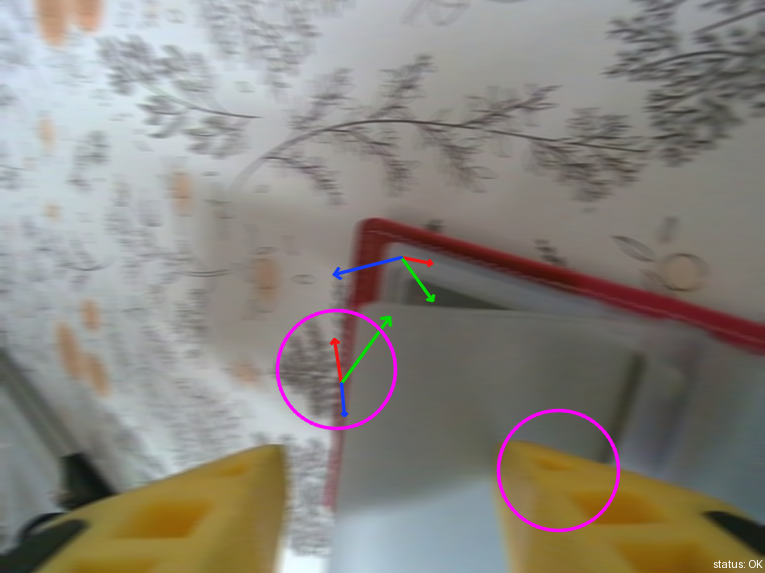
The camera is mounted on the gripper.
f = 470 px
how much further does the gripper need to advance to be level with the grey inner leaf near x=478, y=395 Approx. 0.9 cm.
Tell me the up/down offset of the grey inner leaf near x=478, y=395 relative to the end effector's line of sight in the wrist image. Up: 1.0 cm.
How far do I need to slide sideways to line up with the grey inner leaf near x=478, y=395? Right: 1.8 cm.
